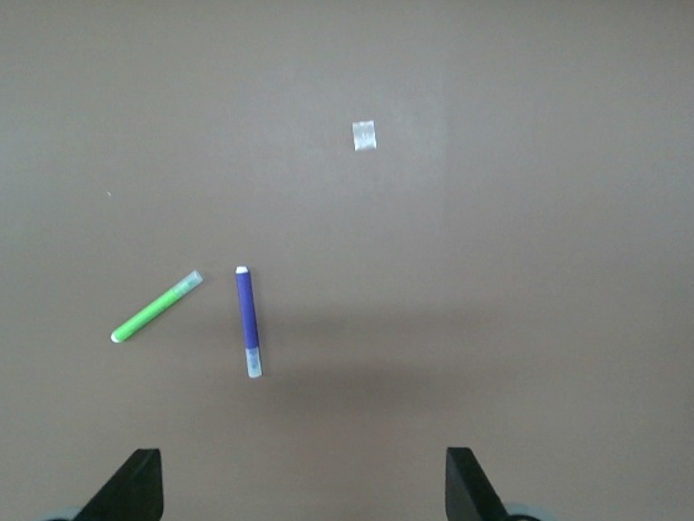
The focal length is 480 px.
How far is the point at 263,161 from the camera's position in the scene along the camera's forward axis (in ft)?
1.812

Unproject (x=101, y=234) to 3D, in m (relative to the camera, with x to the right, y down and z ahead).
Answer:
(-0.290, -0.030, 0.562)

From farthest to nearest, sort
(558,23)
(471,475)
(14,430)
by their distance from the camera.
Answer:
1. (14,430)
2. (558,23)
3. (471,475)

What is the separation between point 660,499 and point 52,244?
801 mm

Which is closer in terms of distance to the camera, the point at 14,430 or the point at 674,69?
the point at 674,69

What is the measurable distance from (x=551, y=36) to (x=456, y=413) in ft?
1.443

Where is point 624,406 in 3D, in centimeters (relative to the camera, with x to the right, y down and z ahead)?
(33.4, 17.6, 57.8)

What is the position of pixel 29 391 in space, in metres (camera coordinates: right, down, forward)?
(-0.396, 0.164, 0.582)

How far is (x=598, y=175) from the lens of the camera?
0.551m

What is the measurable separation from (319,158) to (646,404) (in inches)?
19.11

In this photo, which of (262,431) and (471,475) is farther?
(262,431)

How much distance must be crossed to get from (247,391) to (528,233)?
38.1 cm

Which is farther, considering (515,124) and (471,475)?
(515,124)

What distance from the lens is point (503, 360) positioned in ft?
1.881

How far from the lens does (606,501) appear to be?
0.590 meters

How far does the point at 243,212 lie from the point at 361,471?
0.347 meters

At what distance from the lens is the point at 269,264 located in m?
0.564

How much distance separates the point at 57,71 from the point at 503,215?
53.3 cm

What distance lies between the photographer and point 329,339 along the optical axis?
1.879 ft

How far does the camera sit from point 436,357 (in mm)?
574

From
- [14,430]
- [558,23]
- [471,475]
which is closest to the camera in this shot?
[471,475]

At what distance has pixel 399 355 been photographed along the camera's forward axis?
57.4cm

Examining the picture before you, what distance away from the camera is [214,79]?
21.39 inches
